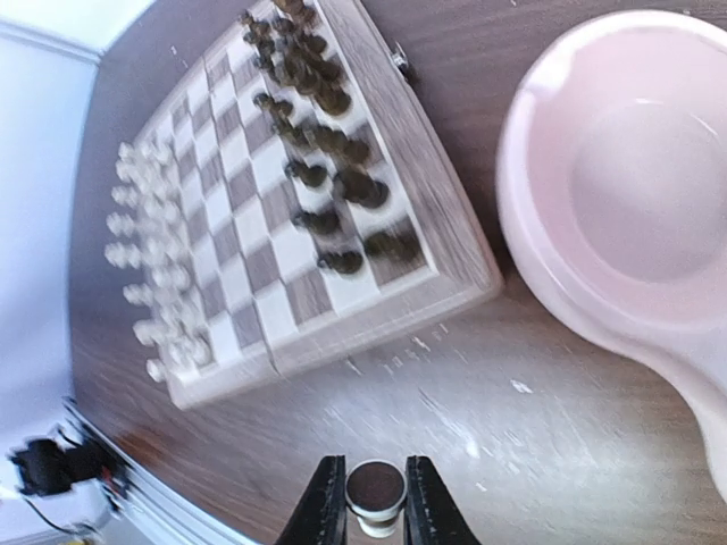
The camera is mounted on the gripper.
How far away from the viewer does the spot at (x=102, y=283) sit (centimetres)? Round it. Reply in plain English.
In this image, the depth of the spot at (x=102, y=283) is roughly 45 centimetres.
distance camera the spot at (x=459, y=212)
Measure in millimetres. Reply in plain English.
The spot at (x=459, y=212) appears at a camera distance of 178 millimetres.
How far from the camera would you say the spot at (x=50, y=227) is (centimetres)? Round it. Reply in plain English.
The camera is separated from the spot at (x=50, y=227) by 55 centimetres.
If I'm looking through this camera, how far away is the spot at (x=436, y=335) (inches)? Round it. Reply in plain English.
The camera sees the spot at (x=436, y=335) at a depth of 8 inches.
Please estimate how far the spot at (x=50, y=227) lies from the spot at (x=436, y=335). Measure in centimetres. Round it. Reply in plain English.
The distance of the spot at (x=50, y=227) from the spot at (x=436, y=335) is about 73 centimetres.
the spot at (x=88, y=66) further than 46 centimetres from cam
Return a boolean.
true
